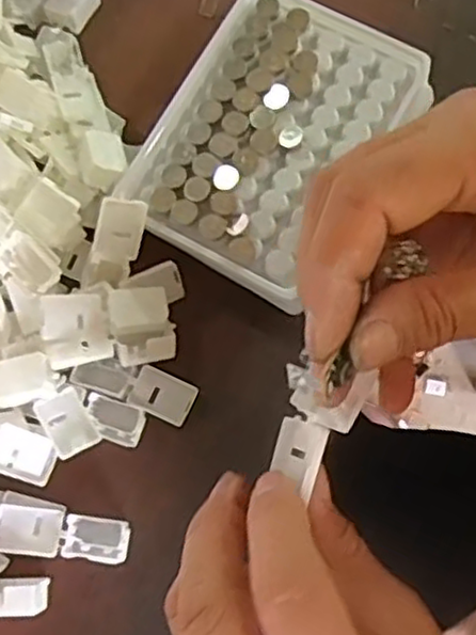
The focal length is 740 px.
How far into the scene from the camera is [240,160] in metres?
0.33

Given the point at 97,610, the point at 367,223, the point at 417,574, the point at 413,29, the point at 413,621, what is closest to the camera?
the point at 367,223

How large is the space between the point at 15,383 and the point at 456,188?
205 millimetres

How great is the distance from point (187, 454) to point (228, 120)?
0.491ft

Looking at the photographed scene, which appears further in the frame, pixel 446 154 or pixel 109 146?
pixel 109 146

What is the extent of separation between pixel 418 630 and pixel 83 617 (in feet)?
0.53

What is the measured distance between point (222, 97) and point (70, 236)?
0.09m

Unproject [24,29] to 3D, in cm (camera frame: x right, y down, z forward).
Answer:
(-11.0, -14.9, 39.5)

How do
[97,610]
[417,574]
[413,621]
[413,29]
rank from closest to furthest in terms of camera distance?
[413,621], [97,610], [413,29], [417,574]

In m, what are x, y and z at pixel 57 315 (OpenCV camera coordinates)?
(-0.077, -0.001, 0.325)

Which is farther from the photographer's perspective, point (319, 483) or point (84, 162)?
point (84, 162)

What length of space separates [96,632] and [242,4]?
290 mm

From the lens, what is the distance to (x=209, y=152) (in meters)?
0.33

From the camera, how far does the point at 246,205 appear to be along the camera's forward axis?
0.33 m

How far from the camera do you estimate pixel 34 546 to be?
0.32 meters

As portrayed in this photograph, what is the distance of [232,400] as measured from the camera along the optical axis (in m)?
0.34

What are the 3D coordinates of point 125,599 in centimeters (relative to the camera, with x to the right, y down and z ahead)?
(-4.8, 12.1, 32.0)

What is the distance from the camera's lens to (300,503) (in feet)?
0.69

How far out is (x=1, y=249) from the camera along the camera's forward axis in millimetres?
321

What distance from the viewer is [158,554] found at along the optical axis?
0.32 meters

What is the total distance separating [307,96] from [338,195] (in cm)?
16.2

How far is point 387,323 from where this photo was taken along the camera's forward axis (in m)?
0.20

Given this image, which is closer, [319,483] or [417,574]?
[319,483]
